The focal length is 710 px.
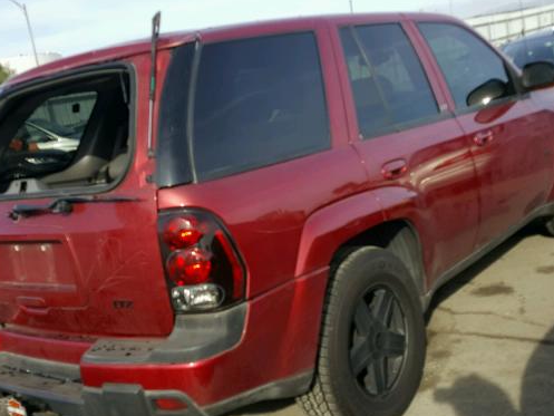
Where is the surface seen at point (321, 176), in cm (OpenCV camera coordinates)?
(19, -13, 297)

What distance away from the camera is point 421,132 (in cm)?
370

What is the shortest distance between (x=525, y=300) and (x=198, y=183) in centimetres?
286

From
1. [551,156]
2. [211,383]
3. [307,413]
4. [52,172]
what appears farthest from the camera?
[551,156]

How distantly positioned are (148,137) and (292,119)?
0.70 m

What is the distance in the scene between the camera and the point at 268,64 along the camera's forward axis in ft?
10.0

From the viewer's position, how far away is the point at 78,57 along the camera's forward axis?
3103mm

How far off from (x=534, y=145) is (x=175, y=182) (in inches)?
117

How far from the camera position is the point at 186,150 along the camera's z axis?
260 cm

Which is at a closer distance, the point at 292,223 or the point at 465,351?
the point at 292,223

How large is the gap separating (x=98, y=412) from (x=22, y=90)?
5.22ft

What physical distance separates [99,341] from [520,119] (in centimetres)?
307

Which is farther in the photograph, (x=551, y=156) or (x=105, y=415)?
(x=551, y=156)

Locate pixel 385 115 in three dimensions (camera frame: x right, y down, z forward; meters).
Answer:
(0.54, -0.46, 3.56)

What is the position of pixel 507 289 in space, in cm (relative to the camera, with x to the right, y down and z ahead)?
(157, 56, 489)

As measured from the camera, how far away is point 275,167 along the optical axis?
2.84m

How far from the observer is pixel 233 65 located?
2902 mm

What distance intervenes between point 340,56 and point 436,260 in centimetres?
118

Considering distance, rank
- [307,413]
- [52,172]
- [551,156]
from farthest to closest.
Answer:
1. [551,156]
2. [52,172]
3. [307,413]

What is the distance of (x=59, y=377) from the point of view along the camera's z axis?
2855 mm

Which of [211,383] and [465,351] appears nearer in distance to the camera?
[211,383]

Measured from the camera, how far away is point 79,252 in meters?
2.70

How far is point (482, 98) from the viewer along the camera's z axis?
4.36 m
